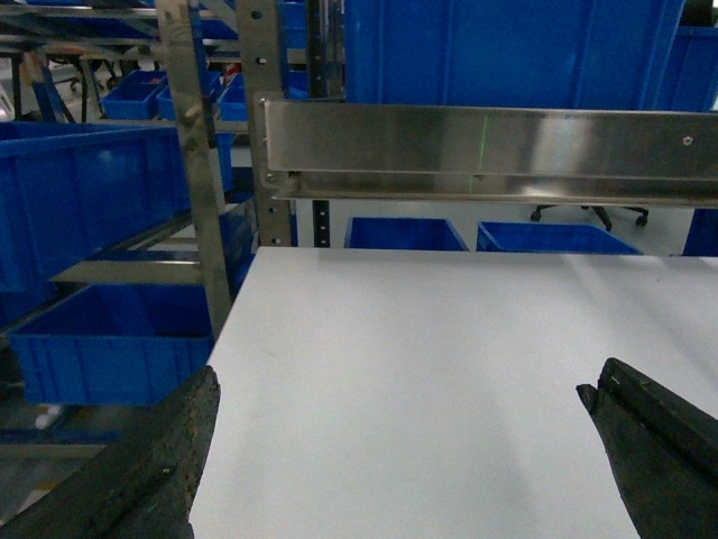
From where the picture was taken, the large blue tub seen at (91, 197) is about 0.65 meters away.
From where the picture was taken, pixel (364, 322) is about 0.46 meters away.
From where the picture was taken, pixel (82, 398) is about 0.96 meters away.
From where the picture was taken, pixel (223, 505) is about 0.29 meters away.
